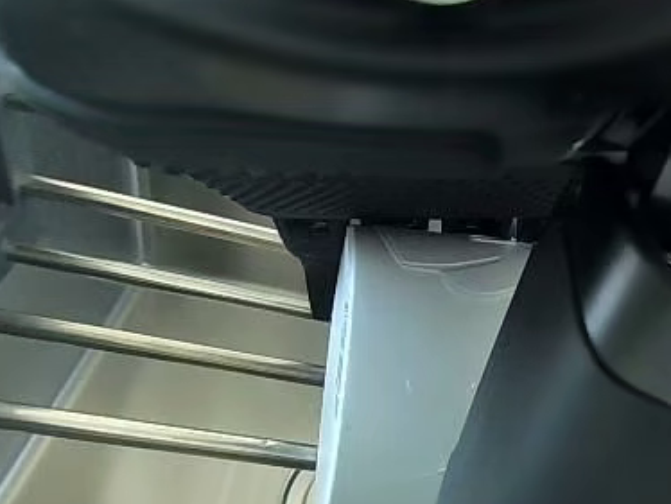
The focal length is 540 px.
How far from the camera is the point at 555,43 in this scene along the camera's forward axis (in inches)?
1.92

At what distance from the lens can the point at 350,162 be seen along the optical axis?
66 millimetres

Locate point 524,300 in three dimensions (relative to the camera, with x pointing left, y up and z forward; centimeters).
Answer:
(-2.2, -0.6, 6.2)

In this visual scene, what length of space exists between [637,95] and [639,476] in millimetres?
39

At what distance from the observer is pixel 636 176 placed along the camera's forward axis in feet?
0.18

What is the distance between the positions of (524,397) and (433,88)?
35mm

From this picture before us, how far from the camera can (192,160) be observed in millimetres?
69

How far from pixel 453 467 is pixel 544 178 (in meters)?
0.04

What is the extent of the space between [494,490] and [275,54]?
0.180 feet

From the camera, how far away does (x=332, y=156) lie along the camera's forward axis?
2.54 inches

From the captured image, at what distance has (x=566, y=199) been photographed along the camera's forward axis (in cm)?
6.3

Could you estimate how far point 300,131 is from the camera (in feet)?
0.20

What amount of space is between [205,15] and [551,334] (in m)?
0.04

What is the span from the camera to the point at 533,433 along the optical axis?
0.189 ft

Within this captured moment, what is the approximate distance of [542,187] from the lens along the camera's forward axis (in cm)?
7.7

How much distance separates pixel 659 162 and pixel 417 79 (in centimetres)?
2.6

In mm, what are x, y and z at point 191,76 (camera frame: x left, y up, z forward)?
(13, 16, 56)

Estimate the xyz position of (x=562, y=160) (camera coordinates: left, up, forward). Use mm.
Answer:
(-26, 10, 60)
